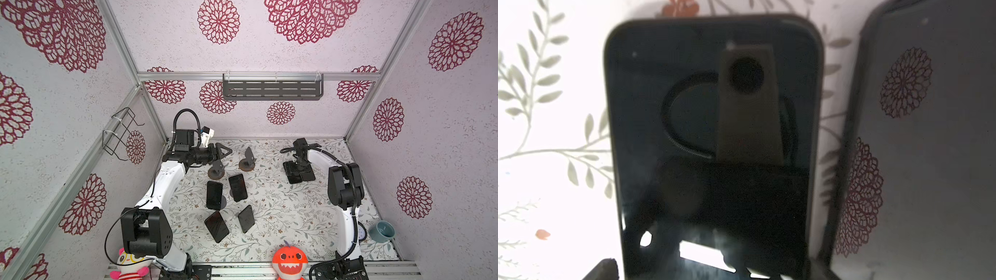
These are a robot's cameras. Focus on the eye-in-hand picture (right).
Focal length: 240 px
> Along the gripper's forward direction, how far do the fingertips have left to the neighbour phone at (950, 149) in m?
0.006
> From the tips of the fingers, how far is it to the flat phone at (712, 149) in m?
0.048
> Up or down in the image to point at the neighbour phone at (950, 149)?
up
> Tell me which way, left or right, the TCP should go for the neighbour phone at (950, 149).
right
